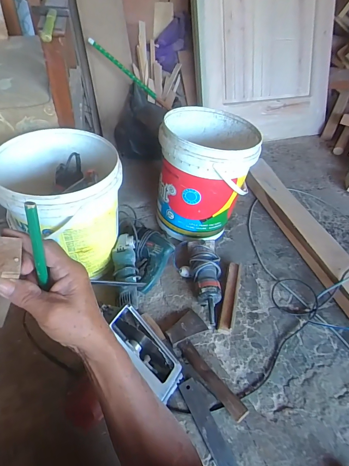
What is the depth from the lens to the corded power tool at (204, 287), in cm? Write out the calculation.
Edge pixels: (210, 241), (212, 327)
True size across the line of sight ≈ 26.2 cm
Size in the image = √((212 − 210)² + (327 − 241)²) = 86 px
Focal length ≈ 290 px
Distance from the camera = focal length × true size ÷ size in the image = 290 × 26.2 ÷ 86 = 88.3 cm
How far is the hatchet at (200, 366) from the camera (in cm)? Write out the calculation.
Edge pixels: (174, 323), (248, 412)
True size across the line of sight ≈ 29.9 cm
Size in the image = √((248 − 174)² + (412 − 323)²) = 116 px
Distance from the camera = focal length × true size ÷ size in the image = 290 × 29.9 ÷ 116 = 74.8 cm
